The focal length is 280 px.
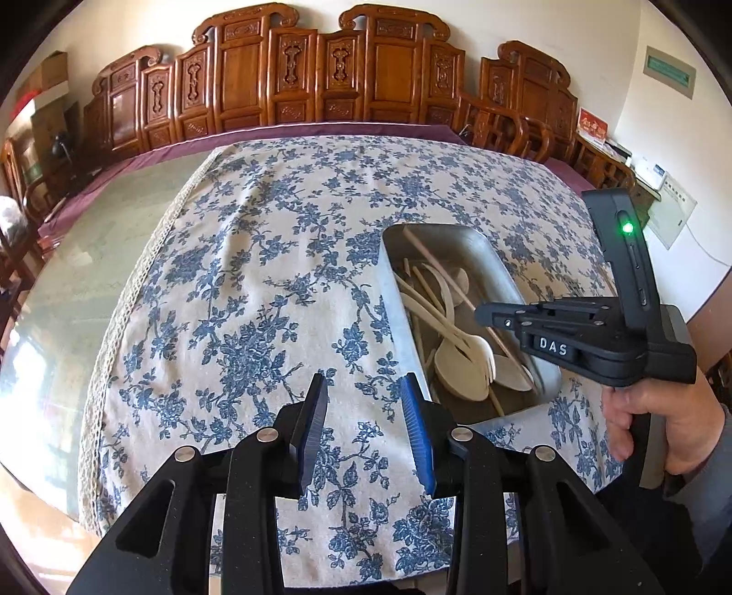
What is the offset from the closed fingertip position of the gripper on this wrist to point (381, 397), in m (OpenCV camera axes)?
(0.013, 0.037, 0.095)

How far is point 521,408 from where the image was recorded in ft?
0.73

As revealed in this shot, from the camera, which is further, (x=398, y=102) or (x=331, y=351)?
(x=398, y=102)

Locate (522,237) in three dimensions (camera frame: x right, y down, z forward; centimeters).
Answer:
(25.6, -12.1, 39.8)

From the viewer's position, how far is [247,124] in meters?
1.02

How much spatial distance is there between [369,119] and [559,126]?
3.769 ft

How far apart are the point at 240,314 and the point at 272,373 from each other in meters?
0.08

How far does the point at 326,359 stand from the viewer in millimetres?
245

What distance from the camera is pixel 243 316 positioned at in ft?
0.87

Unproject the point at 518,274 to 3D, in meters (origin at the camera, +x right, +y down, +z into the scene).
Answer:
(0.206, -0.049, 0.339)

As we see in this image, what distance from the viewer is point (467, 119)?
3.352ft

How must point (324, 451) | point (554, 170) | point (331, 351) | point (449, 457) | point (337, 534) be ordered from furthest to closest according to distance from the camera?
1. point (554, 170)
2. point (331, 351)
3. point (324, 451)
4. point (337, 534)
5. point (449, 457)

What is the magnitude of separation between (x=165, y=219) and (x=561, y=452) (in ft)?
2.04

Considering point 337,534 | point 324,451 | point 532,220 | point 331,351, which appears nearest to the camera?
point 337,534

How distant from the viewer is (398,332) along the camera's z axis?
9.36 inches

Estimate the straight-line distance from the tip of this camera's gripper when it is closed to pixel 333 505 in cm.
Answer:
11.7

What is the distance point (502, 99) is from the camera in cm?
103.4

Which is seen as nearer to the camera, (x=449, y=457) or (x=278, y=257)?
(x=449, y=457)

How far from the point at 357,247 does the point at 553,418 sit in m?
0.29

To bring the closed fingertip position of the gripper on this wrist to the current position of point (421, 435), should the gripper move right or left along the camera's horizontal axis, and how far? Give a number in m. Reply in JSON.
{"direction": "right", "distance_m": 0.017}

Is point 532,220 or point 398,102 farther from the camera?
point 398,102

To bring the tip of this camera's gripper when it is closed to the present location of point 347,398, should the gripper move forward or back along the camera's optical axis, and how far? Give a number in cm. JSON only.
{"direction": "forward", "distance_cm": 9.3}

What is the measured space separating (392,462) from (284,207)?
1.177ft

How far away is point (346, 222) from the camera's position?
37.3cm

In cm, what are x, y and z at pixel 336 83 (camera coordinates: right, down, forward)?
(-13.4, -102.9, 96.3)

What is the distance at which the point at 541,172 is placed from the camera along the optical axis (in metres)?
0.65

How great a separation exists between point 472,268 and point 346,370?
198 mm
